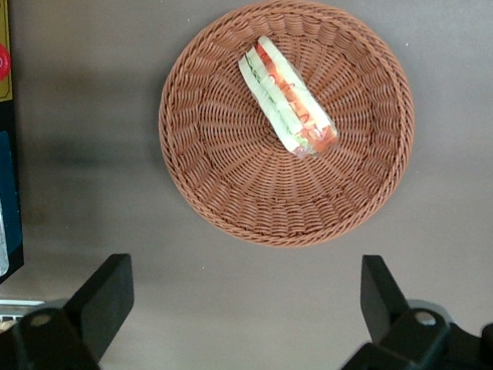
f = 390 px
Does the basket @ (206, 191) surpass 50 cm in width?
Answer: nope
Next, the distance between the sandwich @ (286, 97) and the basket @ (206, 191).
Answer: 174 mm
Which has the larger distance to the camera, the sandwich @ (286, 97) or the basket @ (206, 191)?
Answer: the basket
